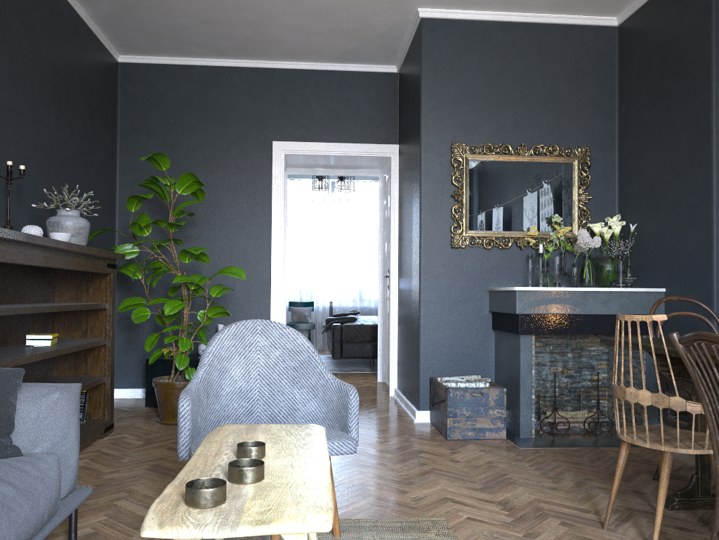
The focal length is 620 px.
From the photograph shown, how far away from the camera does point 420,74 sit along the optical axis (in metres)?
4.57

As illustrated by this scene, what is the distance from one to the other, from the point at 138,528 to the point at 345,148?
12.8ft

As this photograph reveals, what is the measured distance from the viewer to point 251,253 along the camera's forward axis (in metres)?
5.56

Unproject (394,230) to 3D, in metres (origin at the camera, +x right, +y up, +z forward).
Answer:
(0.31, 0.45, 5.63)

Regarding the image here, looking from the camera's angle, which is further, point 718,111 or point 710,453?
point 718,111

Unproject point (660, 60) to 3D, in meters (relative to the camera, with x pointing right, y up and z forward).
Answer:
(1.99, 1.45, 4.12)

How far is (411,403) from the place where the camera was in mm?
4812

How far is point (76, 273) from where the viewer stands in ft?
13.4

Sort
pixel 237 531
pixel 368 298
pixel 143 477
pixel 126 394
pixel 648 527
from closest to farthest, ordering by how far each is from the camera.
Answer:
pixel 237 531
pixel 648 527
pixel 143 477
pixel 126 394
pixel 368 298

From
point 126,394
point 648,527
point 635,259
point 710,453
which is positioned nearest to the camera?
point 710,453

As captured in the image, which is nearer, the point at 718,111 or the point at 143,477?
the point at 143,477

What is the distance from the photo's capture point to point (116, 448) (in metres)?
3.66

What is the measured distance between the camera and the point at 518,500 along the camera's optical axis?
279 cm

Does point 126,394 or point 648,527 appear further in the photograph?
point 126,394

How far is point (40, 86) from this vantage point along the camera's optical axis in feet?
12.9

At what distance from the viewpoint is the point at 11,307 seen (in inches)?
108

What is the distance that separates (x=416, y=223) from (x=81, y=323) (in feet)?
8.01

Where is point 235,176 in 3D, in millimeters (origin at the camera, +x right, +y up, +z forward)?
(-1107, 919, 5559)

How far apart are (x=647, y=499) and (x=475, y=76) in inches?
122

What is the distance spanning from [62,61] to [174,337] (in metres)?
2.04

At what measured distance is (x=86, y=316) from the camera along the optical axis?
4077 mm

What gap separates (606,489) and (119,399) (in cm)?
404

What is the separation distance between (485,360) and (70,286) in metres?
2.90
